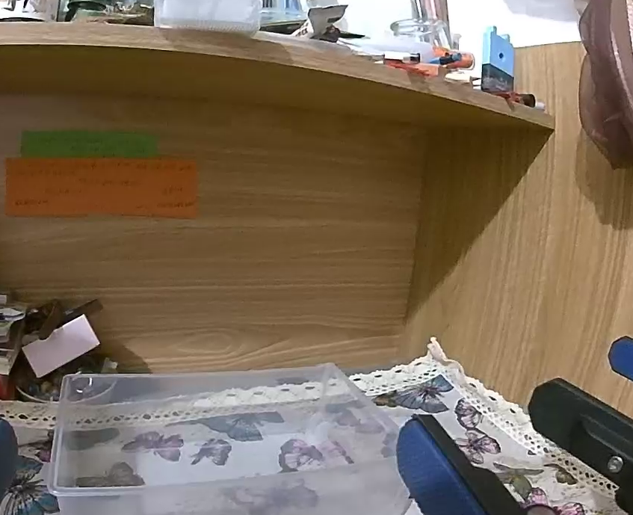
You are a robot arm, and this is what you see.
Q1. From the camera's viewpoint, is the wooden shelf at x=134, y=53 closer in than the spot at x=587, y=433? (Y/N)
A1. N

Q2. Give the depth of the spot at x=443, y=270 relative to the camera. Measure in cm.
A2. About 60.1 centimeters

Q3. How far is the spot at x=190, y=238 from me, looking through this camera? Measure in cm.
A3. About 49.5 centimeters

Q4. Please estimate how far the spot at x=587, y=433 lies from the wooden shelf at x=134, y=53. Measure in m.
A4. About 0.297 meters

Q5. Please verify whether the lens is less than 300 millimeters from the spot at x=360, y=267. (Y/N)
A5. N

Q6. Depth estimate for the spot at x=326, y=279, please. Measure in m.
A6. About 0.592 meters

